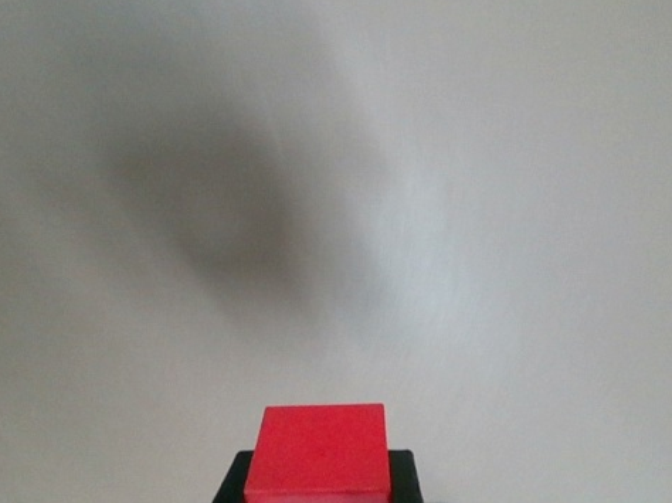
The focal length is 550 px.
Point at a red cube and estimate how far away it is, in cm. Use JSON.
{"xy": [318, 493], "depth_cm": 12.6}
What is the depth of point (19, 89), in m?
0.256
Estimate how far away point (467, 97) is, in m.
0.268
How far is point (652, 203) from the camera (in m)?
0.284
